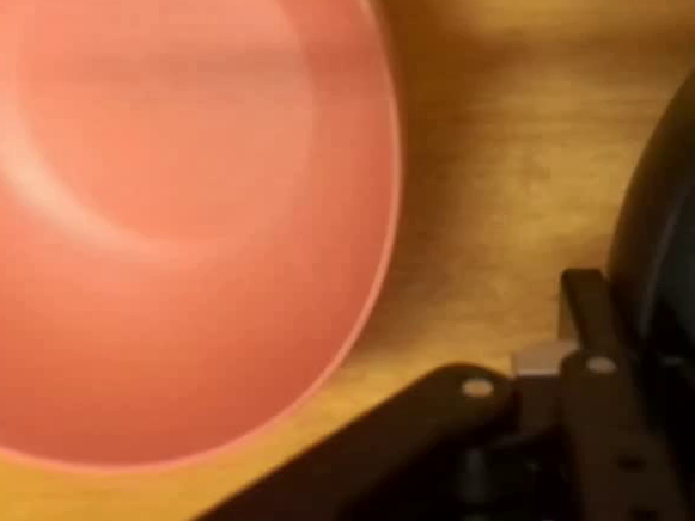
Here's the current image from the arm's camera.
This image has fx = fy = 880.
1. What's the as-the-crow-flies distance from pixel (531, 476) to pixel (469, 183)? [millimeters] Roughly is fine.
132 mm.
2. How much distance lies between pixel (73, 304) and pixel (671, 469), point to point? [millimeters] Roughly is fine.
214 mm.
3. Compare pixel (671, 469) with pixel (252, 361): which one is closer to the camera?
Pixel (671, 469).
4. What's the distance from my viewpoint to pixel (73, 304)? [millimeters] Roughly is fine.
273 mm.
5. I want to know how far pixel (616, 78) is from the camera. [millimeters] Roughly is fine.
221 mm.
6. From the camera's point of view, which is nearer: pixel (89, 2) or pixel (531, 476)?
Pixel (531, 476).
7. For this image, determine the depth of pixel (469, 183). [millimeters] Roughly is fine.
243 mm.
